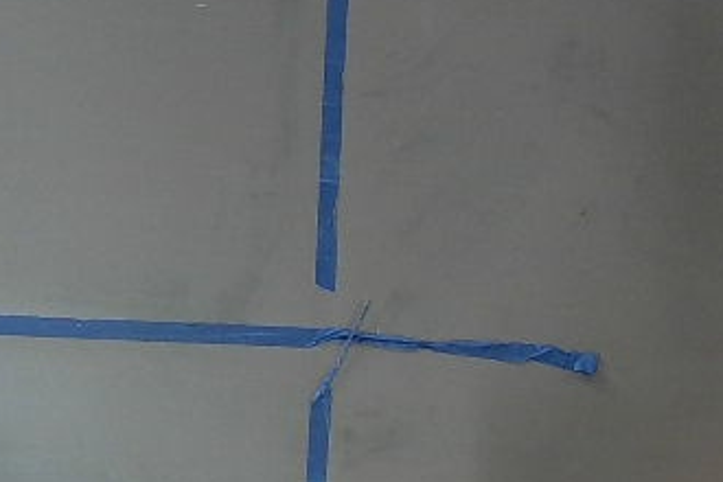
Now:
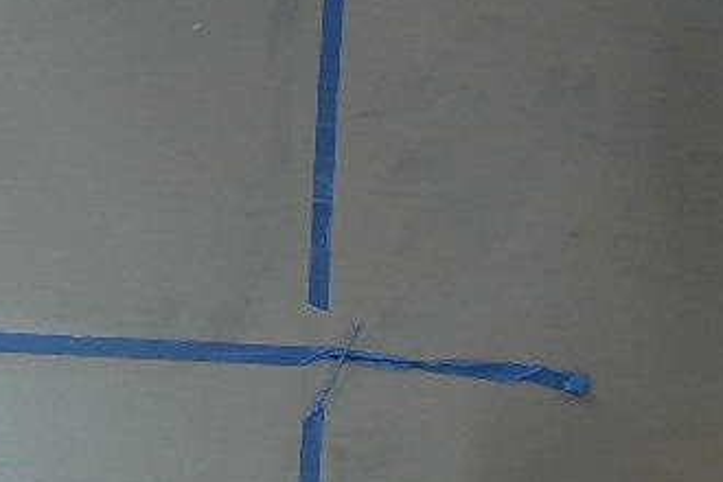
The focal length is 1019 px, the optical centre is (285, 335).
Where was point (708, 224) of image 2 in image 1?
[719, 201]
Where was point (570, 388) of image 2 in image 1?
[580, 369]
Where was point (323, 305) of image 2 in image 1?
[330, 286]
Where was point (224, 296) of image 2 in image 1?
[231, 278]
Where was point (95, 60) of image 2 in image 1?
[99, 40]
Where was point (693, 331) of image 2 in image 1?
[704, 310]
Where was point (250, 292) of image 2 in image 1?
[257, 273]
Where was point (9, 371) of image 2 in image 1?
[16, 354]
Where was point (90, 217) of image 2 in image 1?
[96, 199]
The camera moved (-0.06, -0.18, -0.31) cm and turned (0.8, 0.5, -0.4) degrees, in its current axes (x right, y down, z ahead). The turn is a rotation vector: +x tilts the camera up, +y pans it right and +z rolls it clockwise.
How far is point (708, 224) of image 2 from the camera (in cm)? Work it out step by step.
Match in image 1: (719, 201)
Lens distortion: small
With the camera's turn undone = (719, 201) rotated by (-0.8, -0.5, 0.4) degrees = (709, 219)
Disparity in y = 219 − 224 = -5 px, too small to triangulate
Estimated depth ≈ 50.5 cm
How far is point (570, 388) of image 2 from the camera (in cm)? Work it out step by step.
Match in image 1: (580, 369)
Lens distortion: small
With the camera's turn undone = (580, 369) rotated by (-0.8, -0.5, 0.4) degrees = (570, 385)
Disparity in y = 385 − 388 = -3 px, too small to triangulate
Estimated depth ≈ 50.7 cm
